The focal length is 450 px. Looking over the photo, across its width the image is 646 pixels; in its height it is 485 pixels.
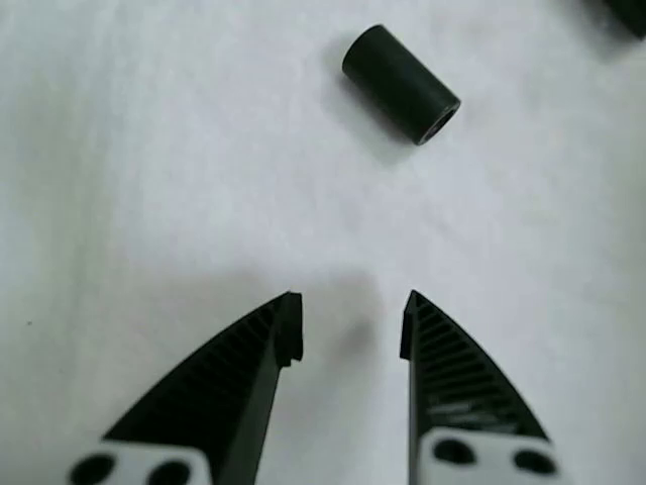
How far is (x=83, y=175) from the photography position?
0.152 meters

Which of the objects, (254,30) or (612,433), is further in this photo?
(254,30)

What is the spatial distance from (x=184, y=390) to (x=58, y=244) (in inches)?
3.47

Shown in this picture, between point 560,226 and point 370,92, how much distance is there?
71 mm

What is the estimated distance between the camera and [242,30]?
15.4 cm

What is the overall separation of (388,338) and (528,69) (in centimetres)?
9.6

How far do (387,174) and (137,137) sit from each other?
0.273ft

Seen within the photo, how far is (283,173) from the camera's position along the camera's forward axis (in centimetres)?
14.7

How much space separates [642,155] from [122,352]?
172mm

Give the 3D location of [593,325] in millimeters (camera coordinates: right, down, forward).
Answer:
(80, 24, 135)

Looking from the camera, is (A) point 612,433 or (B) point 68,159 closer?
(A) point 612,433

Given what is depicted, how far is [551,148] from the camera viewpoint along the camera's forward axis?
0.465ft

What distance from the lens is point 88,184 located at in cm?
15.1

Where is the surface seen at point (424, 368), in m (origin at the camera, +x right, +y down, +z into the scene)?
(0.021, 0.027, 0.097)

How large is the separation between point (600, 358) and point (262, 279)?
4.04 inches

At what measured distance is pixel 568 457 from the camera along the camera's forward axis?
13.1 centimetres

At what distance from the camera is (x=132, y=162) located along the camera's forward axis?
15.1 cm

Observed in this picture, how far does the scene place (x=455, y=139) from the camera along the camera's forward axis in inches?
5.68

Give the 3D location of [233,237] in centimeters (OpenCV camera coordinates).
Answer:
(-2.9, -0.2, 14.6)

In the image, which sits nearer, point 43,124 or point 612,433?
point 612,433

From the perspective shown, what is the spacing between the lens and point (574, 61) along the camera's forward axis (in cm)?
14.4
